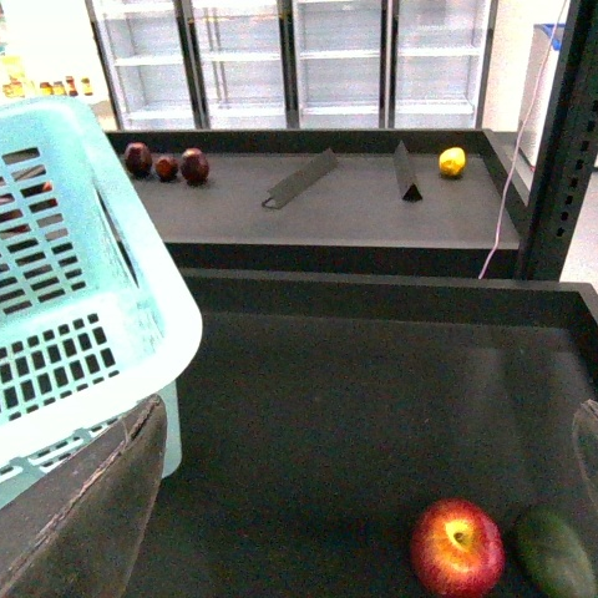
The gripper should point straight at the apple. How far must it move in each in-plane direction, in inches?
3.9 in right, 12.6 in down
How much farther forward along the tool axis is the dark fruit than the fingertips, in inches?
7.2 in
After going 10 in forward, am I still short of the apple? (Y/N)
N
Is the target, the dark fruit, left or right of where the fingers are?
Right
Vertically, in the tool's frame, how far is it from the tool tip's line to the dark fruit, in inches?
13.1 in down
